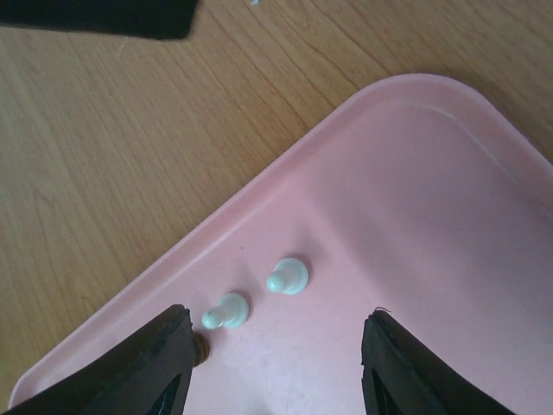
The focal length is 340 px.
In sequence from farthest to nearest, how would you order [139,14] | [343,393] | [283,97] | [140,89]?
[140,89]
[283,97]
[343,393]
[139,14]

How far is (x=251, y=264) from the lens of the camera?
0.523 ft

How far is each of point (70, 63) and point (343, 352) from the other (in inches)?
9.59

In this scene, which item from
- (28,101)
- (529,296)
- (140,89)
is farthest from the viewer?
(28,101)

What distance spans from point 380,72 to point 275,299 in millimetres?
110

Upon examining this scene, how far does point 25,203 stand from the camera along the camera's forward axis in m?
0.232

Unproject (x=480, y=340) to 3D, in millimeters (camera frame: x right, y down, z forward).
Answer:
(74, 48, 121)

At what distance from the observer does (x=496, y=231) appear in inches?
4.79

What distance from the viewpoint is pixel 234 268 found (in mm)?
162

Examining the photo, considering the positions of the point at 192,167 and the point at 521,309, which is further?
the point at 192,167

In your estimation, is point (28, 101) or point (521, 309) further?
point (28, 101)

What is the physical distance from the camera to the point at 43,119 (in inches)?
9.10

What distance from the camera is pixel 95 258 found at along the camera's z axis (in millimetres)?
203

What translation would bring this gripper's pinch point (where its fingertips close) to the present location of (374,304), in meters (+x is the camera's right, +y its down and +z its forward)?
(0.038, 0.006, 0.041)

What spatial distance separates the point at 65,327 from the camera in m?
0.209

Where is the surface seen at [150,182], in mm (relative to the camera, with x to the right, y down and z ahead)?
(-71, -14, 190)

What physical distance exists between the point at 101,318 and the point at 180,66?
0.480 feet

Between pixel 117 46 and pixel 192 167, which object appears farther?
pixel 117 46

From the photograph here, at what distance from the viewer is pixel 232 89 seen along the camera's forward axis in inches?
6.81

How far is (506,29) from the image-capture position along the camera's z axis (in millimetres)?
127

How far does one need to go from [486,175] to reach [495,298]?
45mm

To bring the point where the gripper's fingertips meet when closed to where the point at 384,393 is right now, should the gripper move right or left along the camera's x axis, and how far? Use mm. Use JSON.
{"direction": "right", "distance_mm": 24}

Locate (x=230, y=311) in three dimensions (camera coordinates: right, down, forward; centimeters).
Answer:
(-2.1, 4.7, 15.1)

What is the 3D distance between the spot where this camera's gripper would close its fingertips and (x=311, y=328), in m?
0.056

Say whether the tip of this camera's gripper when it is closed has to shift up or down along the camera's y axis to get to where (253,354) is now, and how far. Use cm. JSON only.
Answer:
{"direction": "down", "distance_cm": 3.4}

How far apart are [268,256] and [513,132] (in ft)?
0.345

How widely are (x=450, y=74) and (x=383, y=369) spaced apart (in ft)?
0.378
